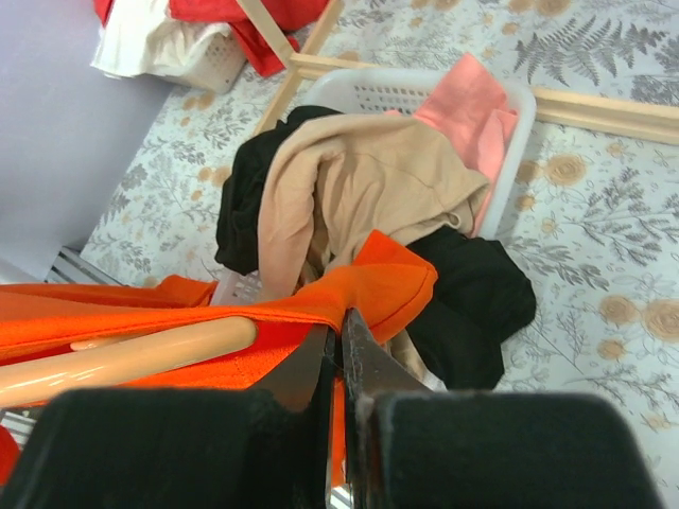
Any idea how far the tan garment @ (361, 191) is from the white basket @ (366, 90)? -> about 16 cm
What distance separates the white basket @ (366, 90) from the camera? -> about 49 cm
what is distance of the tan garment @ (361, 191) to the camera -> about 40 cm
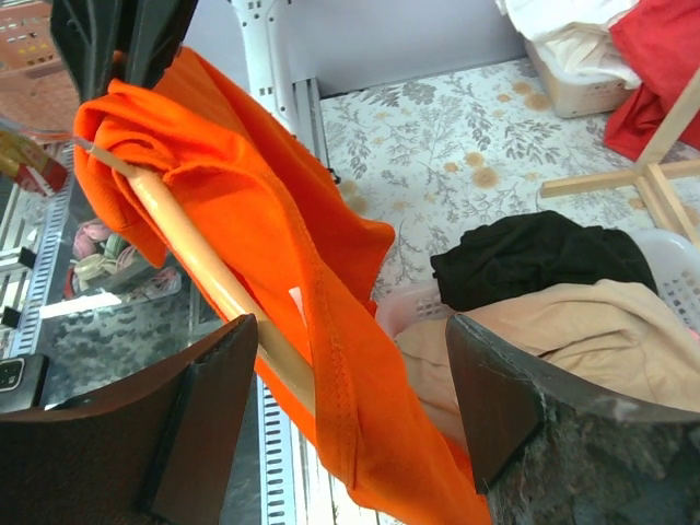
Any idea how far point (362, 167) is from point (625, 286)? -> about 44 cm
What distance separates point (203, 444) from the camera? -> about 10 cm
what is distance of point (219, 233) to the camera -> about 17 cm
